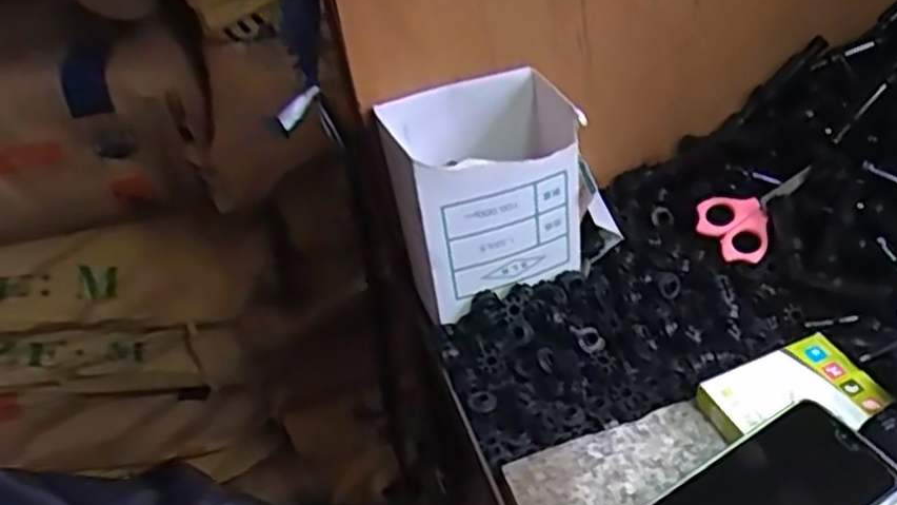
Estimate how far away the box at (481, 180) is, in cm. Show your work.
Endpoints: (468, 79), (530, 286)
Real span ~ 15.3 cm
Span in pixels = sqrt((530 - 468)**2 + (286 - 79)**2) = 216 px
Focal length ~ 800 px
Depth = focal length * real span / span in pixels = 800 * 15.3 / 216 = 56.7 cm
